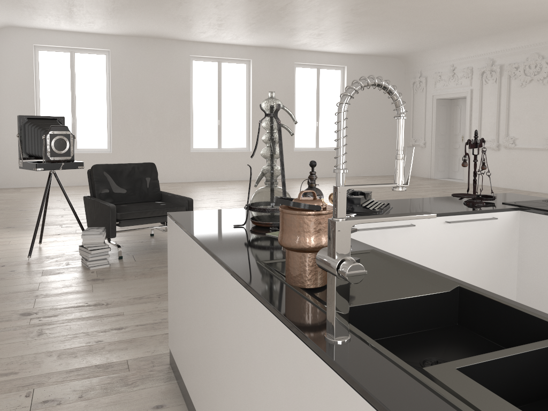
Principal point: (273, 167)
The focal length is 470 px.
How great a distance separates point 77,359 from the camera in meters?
2.79

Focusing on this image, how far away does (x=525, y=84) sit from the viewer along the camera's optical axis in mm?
11407

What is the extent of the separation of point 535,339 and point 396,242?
1444 millimetres

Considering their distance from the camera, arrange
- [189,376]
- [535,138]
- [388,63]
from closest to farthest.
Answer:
[189,376] < [535,138] < [388,63]

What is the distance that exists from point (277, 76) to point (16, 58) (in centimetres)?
675

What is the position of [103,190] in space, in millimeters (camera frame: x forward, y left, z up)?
(5533, 1993, -270)

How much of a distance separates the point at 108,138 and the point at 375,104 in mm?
8184

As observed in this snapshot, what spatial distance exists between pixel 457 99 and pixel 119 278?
12444 mm

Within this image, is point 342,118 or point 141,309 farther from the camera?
point 141,309

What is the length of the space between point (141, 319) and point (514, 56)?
1143 cm

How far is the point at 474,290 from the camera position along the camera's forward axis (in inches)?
53.3

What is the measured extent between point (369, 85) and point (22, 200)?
31.9 ft

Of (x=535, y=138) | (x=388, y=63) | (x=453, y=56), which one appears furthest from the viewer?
(x=388, y=63)

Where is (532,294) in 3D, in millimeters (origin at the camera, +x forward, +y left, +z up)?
(2889, -1577, -772)

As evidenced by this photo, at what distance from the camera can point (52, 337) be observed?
308 cm

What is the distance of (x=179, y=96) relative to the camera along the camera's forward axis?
12792mm

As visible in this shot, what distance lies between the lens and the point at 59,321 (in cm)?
335

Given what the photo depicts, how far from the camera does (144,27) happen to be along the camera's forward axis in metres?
11.1

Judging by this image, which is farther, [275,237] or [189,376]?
[189,376]

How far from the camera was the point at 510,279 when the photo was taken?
297cm

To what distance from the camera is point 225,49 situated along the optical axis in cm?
1319

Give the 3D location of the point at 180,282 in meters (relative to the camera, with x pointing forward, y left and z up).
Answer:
(2.39, 0.47, -0.58)

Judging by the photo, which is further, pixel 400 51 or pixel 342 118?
pixel 400 51
